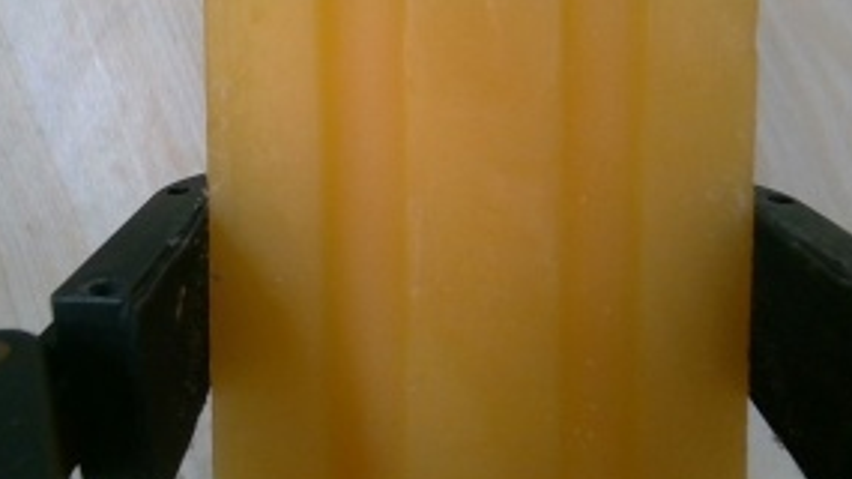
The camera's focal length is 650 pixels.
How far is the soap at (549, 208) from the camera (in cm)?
7.9
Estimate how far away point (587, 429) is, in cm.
7.9
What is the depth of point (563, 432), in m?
0.08
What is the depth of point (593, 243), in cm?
7.7
